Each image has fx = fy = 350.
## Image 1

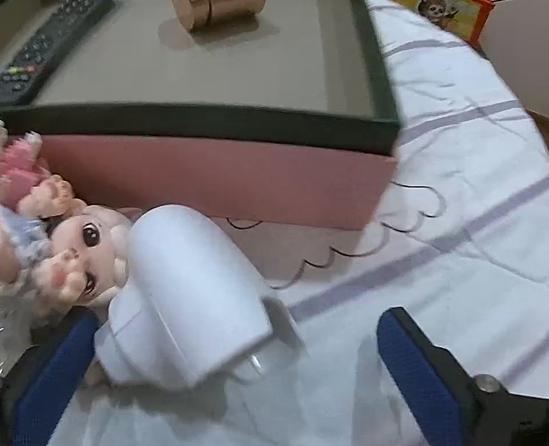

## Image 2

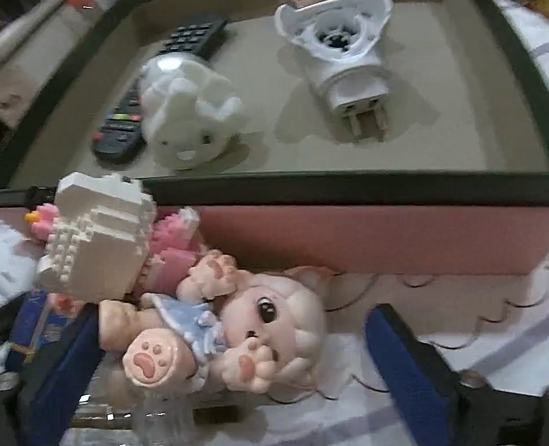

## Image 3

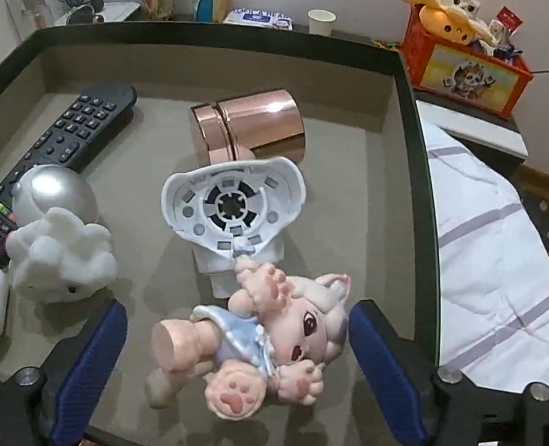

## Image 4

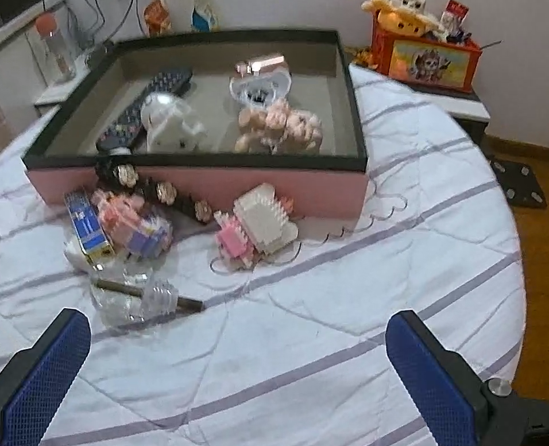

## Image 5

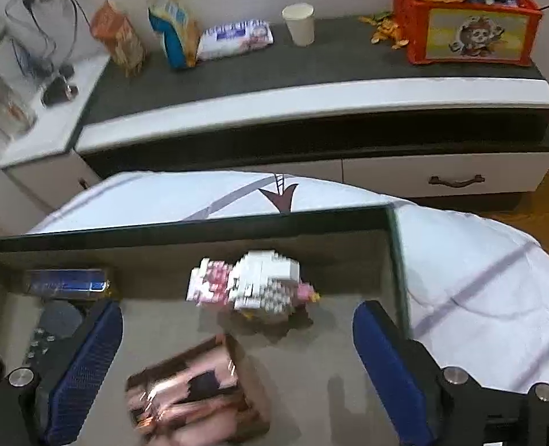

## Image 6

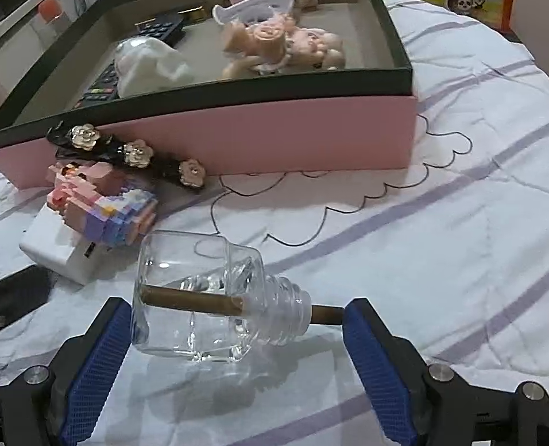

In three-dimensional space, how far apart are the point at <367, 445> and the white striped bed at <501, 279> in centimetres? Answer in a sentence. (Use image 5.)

I'd say 11.2 centimeters.

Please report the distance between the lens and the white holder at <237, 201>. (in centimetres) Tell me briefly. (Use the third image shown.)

14.7 centimeters or so.

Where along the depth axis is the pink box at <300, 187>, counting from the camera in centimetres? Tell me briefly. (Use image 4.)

Looks like 24.7 centimeters.

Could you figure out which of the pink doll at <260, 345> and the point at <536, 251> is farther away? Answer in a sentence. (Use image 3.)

The point at <536, 251> is farther.

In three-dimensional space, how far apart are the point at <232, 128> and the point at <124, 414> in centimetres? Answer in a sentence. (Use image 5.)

I'd say 62.1 centimeters.

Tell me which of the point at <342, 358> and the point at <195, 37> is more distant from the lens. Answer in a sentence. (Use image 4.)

I think the point at <195, 37>.

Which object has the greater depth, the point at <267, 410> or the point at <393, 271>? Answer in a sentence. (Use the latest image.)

I think the point at <393, 271>.

